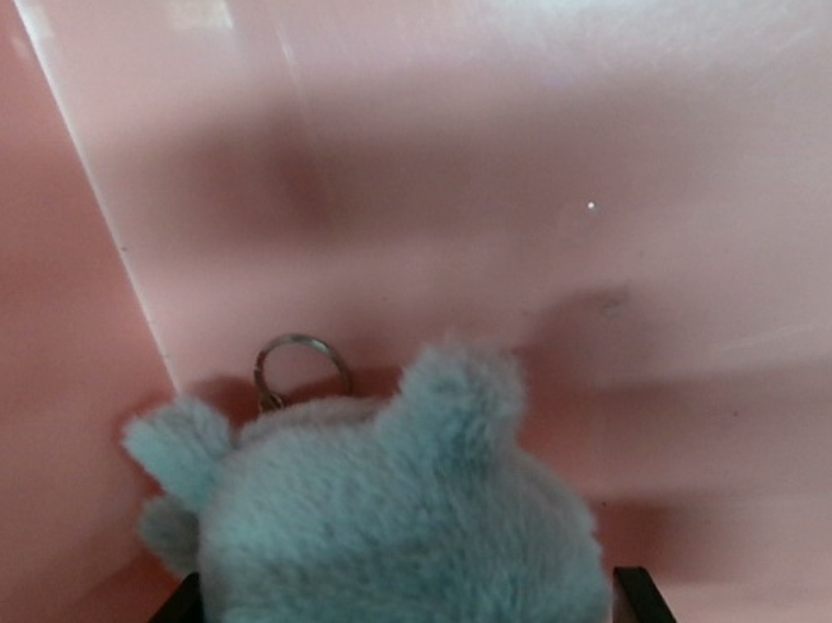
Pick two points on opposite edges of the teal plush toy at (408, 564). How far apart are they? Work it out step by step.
Physical span ≈ 7.4 cm
Edges: (205, 606), (593, 526)
Apparent span = sqrt((593 - 205)^2 + (606 - 526)^2) = 396 px
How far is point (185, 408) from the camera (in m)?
0.143
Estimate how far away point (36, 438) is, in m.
0.133
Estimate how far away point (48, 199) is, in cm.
14.0
